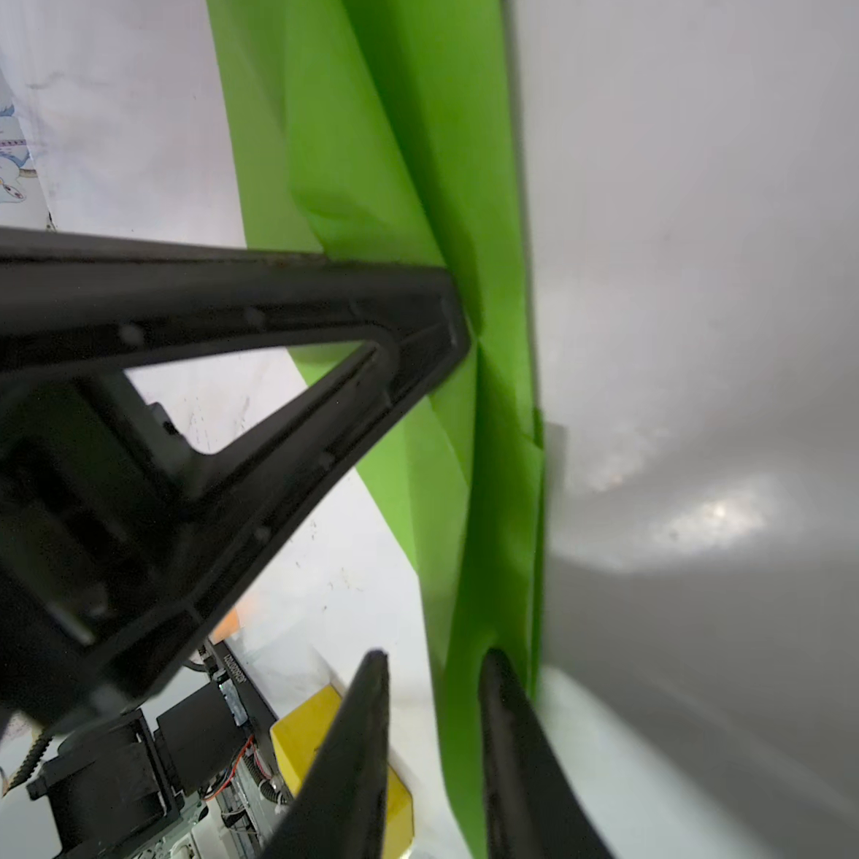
Q: Is a leftward sweep from the image centre the one that risks meeting the small yellow block seen at (298, 736)? Answer in JSON.
A: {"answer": "yes"}
Q: Hit the small yellow block seen at (298, 736) from its right side, as seen in the image: would it move toward the picture's middle? Answer in JSON.
A: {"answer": "no"}
